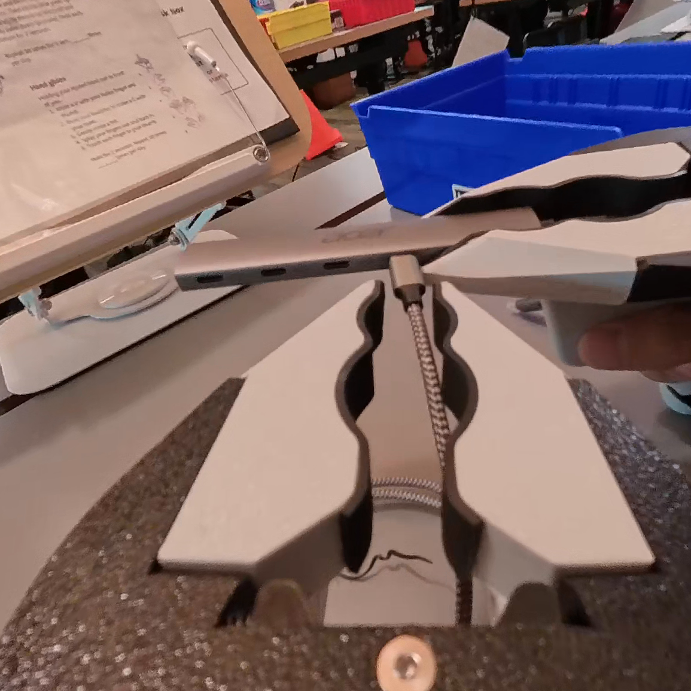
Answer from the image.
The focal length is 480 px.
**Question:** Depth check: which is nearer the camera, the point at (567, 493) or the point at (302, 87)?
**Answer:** point at (567, 493)

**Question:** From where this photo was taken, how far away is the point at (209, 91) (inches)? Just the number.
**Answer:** 14.6

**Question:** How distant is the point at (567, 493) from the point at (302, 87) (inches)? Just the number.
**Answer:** 80.9

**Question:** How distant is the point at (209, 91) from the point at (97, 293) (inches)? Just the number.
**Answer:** 8.6

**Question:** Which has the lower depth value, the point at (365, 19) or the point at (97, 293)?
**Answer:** point at (97, 293)

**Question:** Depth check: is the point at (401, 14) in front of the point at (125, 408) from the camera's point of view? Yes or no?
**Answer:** no

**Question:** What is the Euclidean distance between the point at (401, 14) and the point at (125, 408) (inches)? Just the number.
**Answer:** 84.7

